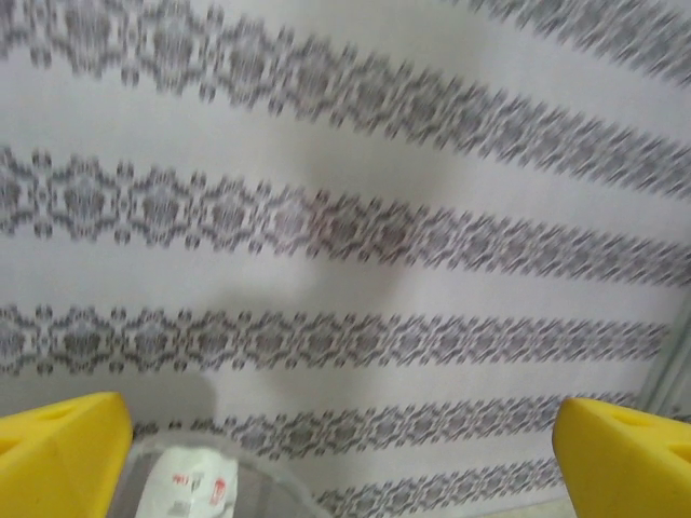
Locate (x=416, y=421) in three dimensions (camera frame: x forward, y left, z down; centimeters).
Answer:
(58.8, -10.8, 22.1)

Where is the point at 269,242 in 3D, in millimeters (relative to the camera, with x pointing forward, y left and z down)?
(425, 69, -20)

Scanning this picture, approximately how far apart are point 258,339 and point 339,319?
93 millimetres

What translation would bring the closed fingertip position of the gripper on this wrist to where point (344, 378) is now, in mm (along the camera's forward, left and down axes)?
(424, -7, 107)

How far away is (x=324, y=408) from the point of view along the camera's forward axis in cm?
52.4

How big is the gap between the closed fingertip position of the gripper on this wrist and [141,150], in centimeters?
33.7

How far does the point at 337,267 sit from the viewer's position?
0.46 m

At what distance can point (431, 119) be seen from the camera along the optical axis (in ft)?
1.44

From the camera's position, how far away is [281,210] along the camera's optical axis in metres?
0.42

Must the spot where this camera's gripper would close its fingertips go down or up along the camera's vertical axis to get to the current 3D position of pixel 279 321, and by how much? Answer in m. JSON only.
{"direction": "down", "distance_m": 0.029}

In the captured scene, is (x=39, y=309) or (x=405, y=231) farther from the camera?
(x=405, y=231)

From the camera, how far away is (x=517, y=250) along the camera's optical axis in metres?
0.54

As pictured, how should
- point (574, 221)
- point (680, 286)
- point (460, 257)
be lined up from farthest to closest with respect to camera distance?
point (680, 286)
point (574, 221)
point (460, 257)

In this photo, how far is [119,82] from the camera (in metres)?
0.33

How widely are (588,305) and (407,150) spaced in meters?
0.39

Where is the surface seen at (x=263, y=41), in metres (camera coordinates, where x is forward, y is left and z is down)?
(0.360, 0.063, -0.189)

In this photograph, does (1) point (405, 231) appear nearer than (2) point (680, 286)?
Yes

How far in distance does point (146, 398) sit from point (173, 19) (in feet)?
1.17

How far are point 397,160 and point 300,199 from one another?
0.11m

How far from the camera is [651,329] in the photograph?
0.69 meters

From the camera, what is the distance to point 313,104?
39.2cm

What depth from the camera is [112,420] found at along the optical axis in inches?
3.72

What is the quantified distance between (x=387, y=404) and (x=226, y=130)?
0.39 m

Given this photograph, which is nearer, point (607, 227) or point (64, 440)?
point (64, 440)

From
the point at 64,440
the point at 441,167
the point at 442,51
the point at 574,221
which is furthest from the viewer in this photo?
the point at 574,221

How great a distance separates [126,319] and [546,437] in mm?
675

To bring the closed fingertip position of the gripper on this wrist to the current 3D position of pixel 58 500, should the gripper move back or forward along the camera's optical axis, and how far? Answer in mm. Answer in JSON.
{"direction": "back", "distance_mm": 21}
